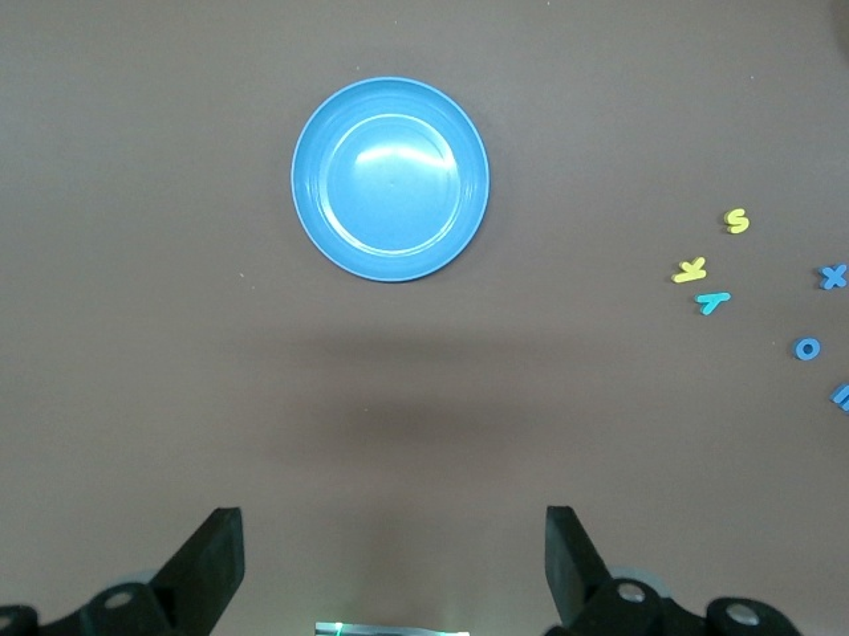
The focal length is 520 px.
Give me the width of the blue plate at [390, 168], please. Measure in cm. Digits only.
19.8
